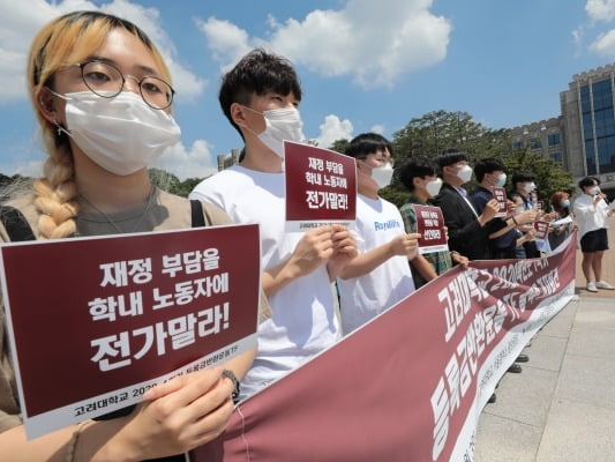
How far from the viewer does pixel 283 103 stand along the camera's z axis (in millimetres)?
1767

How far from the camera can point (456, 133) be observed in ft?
125

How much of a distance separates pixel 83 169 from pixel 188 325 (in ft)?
1.80

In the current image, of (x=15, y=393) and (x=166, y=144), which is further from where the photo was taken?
(x=166, y=144)

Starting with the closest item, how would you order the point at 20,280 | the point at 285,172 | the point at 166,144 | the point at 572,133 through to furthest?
1. the point at 20,280
2. the point at 166,144
3. the point at 285,172
4. the point at 572,133

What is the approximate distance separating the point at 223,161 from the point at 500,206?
66.1 feet

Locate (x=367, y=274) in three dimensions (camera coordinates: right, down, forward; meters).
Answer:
(0.35, 0.25, 2.23)

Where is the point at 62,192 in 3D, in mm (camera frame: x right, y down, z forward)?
(-585, -93, 928)

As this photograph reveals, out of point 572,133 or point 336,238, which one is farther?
point 572,133

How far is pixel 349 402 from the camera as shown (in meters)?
1.26

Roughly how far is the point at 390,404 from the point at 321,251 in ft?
2.11

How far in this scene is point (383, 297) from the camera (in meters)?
2.23

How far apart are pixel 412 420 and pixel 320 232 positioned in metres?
0.85

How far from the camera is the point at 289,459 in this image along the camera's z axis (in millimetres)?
1034

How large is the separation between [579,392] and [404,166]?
232 cm

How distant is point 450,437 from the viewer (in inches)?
72.3

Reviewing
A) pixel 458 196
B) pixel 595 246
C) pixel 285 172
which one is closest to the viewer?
pixel 285 172

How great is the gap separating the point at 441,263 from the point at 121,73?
2.51m

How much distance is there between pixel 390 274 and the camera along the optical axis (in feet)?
7.46

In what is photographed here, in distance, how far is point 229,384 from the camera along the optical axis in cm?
72

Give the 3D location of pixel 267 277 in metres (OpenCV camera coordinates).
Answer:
(-0.14, 0.17, 1.38)

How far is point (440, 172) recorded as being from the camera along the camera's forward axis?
390 centimetres

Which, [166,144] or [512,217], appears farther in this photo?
[512,217]
